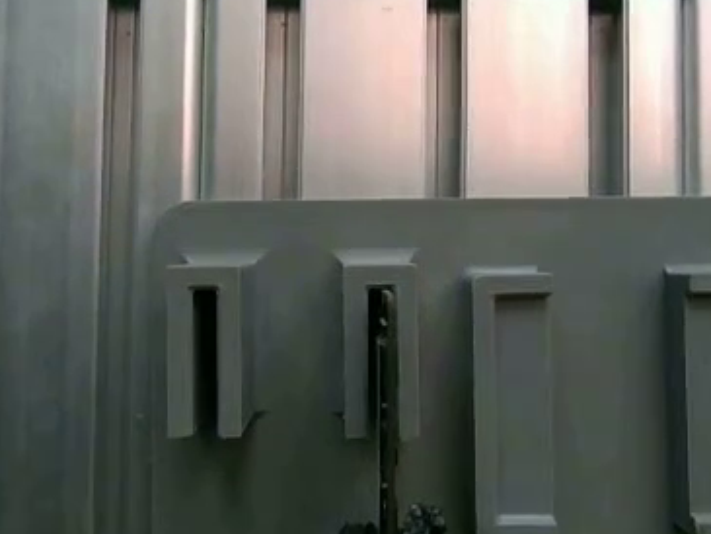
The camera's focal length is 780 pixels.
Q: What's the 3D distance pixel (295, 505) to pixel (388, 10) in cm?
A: About 11.9 cm, straight-line.
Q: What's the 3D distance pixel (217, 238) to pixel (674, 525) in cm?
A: Estimated: 12.5 cm.
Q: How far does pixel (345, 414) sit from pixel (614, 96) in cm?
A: My estimate is 10.1 cm.
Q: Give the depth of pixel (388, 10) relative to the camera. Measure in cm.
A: Approximately 18.4 cm.
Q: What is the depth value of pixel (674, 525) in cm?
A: About 18.6 cm.
